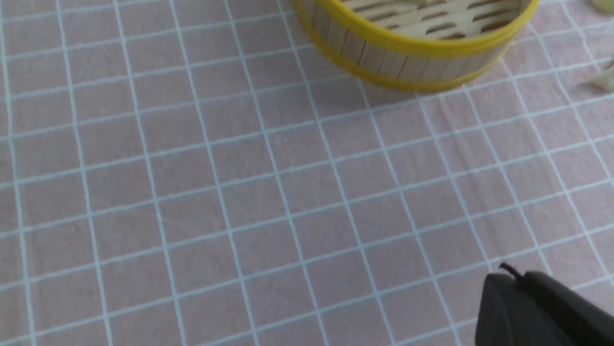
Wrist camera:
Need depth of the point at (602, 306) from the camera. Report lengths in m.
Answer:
Close to 0.39 m.
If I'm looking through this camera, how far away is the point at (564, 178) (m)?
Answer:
0.43 m, roughly.
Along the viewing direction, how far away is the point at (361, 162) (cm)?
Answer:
That's 42 cm.
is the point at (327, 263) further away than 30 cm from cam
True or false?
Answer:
true
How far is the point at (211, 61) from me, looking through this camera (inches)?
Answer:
The point at (211, 61) sits about 17 in away.
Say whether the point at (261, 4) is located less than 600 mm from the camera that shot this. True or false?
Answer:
true
